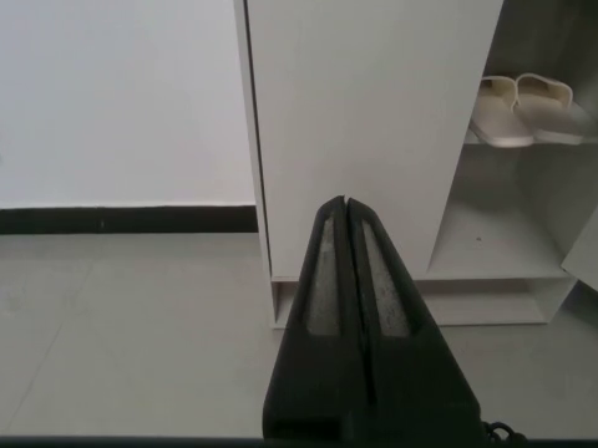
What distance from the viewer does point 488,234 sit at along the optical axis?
2.124 ft

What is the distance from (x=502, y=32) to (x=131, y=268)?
744 millimetres

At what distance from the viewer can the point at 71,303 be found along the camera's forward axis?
2.374ft

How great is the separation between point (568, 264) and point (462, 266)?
0.146m

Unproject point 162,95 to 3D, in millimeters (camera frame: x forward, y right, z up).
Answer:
(663, -218, 206)

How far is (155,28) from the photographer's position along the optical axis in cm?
59.7

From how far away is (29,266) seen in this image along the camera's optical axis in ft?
2.589

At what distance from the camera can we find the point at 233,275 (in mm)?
762

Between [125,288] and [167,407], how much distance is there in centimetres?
25.4

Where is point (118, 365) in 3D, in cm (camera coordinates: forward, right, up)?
(63.2, -27.7, -21.8)

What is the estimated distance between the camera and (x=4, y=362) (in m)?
0.641

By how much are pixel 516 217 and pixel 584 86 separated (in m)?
0.218

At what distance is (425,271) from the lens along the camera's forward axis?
0.576 m

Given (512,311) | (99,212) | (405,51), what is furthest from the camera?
(99,212)

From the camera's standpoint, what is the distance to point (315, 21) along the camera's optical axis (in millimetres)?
351

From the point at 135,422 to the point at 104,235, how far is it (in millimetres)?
413

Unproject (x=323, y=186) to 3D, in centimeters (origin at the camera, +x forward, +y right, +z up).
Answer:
(46.6, 2.8, 4.3)

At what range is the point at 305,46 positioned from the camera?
364 mm

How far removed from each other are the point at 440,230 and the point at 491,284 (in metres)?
0.161

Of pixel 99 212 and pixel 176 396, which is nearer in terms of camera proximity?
pixel 176 396

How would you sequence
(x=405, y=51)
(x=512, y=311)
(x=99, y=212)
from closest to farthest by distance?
(x=405, y=51)
(x=512, y=311)
(x=99, y=212)

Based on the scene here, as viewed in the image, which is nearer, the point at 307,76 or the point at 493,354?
the point at 307,76

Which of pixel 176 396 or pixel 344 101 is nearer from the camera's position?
pixel 344 101
